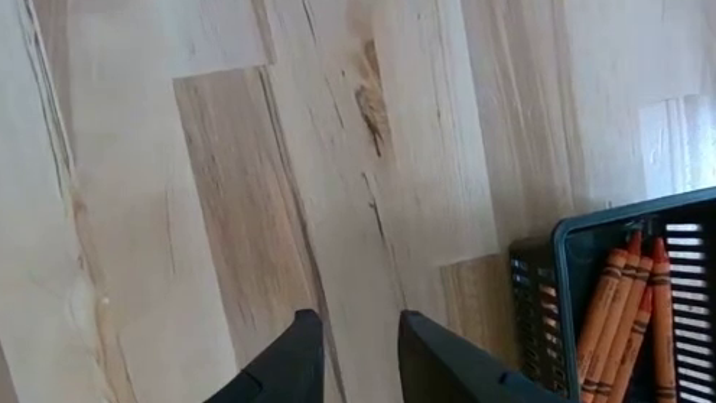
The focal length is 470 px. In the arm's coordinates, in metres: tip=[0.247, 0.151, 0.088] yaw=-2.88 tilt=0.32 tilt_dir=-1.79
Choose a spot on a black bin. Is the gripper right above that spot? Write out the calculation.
Black bin: pixel (713, 223)
Where the gripper would land: (313, 275)
Gap right in the picture: about 0.184 m
Gap up in the picture: about 0.024 m
Picture right, in the arm's axes = (cos(yaw), sin(yaw)) = (cos(-2.88), sin(-2.88)) = (-0.966, -0.259)
Picture up, in the arm's axes = (-sin(yaw), cos(yaw)) = (0.259, -0.966)
Move = gap right * picture right + gap up * picture up = 0.184 * (-0.966, -0.259) + 0.024 * (0.259, -0.966) = (-0.172, -0.071) m
Target = tip + move = (0.247, 0.151) + (-0.172, -0.071) = (0.075, 0.080) m
Distance to move = sqrt((-0.172)^2 + (-0.071)^2) = 0.186 m
Lined up (within 0.02 m)? 0.186 >= 0.02, so no
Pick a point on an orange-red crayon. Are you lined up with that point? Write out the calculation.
Orange-red crayon: pixel (663, 324)
Where the gripper would land: (313, 275)
Gap right in the picture: about 0.181 m
Gap up in the picture: about -0.028 m
Picture right, in the arm's axes = (cos(yaw), sin(yaw)) = (cos(-2.88), sin(-2.88)) = (-0.966, -0.259)
Picture up, in the arm's axes = (-sin(yaw), cos(yaw)) = (0.259, -0.966)
Move = gap right * picture right + gap up * picture up = 0.181 * (-0.966, -0.259) + (-0.028) * (0.259, -0.966) = (-0.182, -0.020) m
Target = tip + move = (0.247, 0.151) + (-0.182, -0.020) = (0.065, 0.131) m
Distance to move = sqrt((-0.182)^2 + (-0.020)^2) = 0.183 m
Lined up (within 0.02 m)? 0.183 >= 0.02, so no
